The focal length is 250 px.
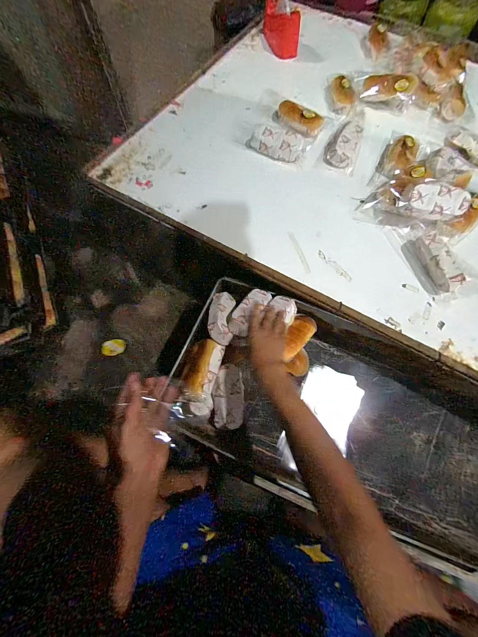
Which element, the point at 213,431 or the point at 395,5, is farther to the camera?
the point at 395,5

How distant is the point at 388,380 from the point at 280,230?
0.460 m

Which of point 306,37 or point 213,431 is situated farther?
point 306,37

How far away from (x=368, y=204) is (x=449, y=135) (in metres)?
0.453

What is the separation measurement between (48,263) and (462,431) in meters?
0.893

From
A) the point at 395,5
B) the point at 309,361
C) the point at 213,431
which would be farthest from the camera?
the point at 395,5

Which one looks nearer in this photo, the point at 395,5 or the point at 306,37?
the point at 306,37

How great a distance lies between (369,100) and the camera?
2.583 ft

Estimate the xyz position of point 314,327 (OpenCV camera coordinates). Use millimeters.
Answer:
(188, 23, 620)

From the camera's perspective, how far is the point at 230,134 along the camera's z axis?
72.2 cm

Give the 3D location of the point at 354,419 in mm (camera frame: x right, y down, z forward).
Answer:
(274, 241, 589)

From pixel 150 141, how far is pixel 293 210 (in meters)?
0.461

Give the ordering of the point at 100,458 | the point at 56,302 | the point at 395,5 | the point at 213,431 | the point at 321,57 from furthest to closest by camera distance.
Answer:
the point at 395,5
the point at 321,57
the point at 213,431
the point at 100,458
the point at 56,302

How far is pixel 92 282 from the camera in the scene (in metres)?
0.388

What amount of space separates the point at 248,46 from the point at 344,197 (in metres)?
0.776

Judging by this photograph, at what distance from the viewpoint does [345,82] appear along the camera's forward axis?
78.0cm

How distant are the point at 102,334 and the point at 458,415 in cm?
80.4

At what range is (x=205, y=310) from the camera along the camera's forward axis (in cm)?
59.5

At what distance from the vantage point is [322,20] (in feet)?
3.288

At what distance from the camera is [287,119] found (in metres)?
0.730

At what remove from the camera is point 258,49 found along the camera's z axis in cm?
90.3

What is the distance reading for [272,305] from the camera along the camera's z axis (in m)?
0.568

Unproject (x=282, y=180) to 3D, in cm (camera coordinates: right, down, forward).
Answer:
(11.7, -36.8, 65.9)
